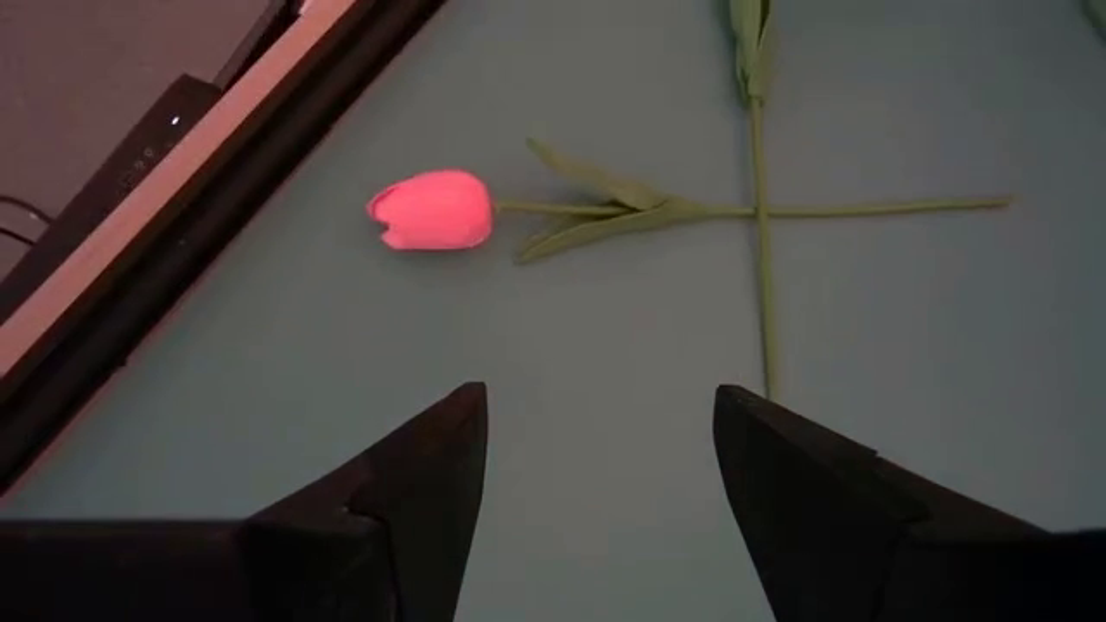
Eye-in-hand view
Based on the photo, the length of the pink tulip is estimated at 52 mm.
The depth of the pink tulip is 230 mm.
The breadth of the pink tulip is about 32 mm.
